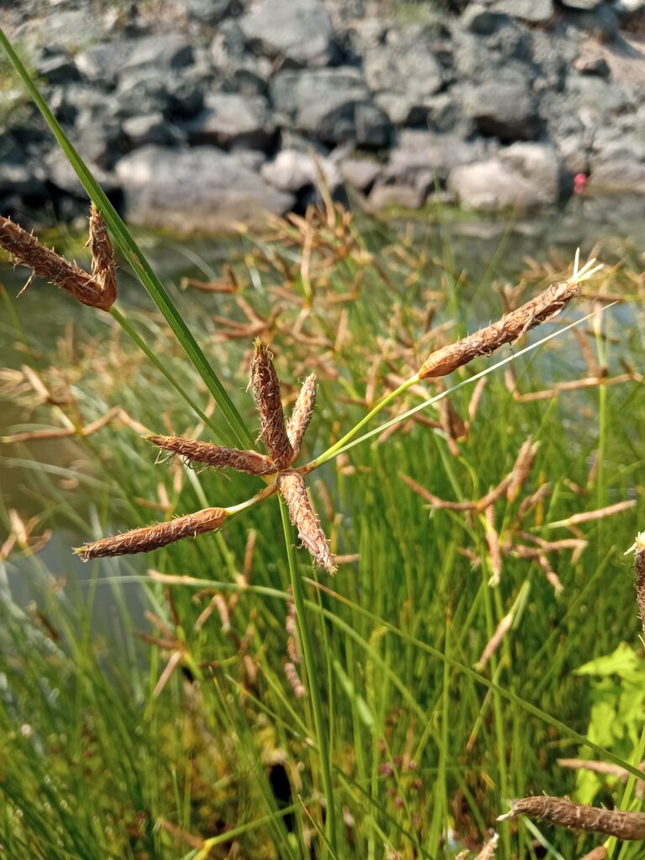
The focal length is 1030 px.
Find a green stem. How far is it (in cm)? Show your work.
Pixel: (311, 678)
Endpoints: (282, 500), (336, 851)
Size in the image = sqrt((336 - 282)^2 + (851 - 500)^2) = 355 px
Actual size ≈ 7.3 cm
Distance = focal length * actual size / size in the image = 1030 * 7.3 / 355 = 21.2 cm
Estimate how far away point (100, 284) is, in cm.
20.4
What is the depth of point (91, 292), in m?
0.203
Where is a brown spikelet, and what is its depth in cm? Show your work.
Pixel: (500, 330)
Endpoints: (419, 374), (577, 287)
Size in the image = sqrt((577 - 419)^2 + (374 - 287)^2) = 180 px
Actual size ≈ 3.4 cm
Distance = focal length * actual size / size in the image = 1030 * 3.4 / 180 = 19.5 cm
